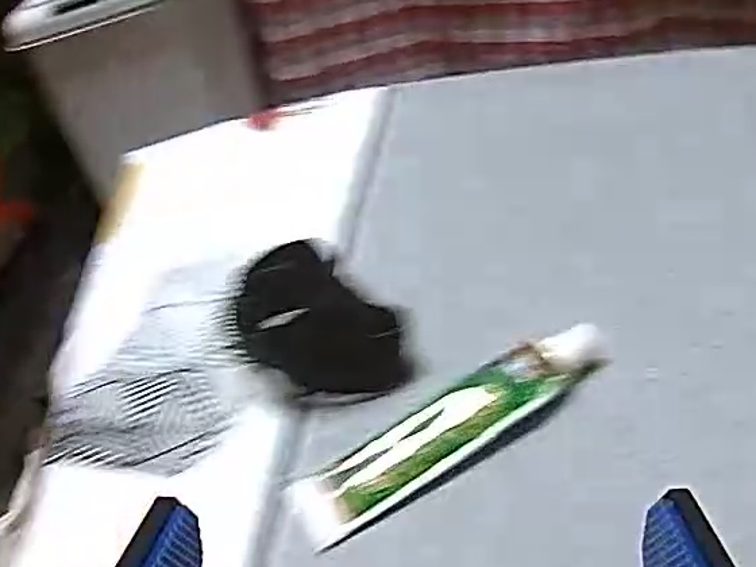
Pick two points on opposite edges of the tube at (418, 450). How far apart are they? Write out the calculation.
Actual span ≈ 11.8 cm
Edge pixels: (305, 524), (597, 335)
Span in the image = √((597 - 305)² + (524 - 335)²) = 348 px
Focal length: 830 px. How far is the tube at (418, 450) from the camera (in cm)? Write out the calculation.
Distance from the camera = focal length × actual span / span in the image = 830 × 11.8 / 348 = 28.1 cm
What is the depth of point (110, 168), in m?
0.835
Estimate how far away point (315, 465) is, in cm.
27.7
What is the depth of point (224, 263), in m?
0.365
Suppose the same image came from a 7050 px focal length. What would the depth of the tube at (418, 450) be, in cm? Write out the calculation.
Distance from the camera = focal length × actual span / span in the image = 7050 × 11.8 / 348 = 239.1 cm
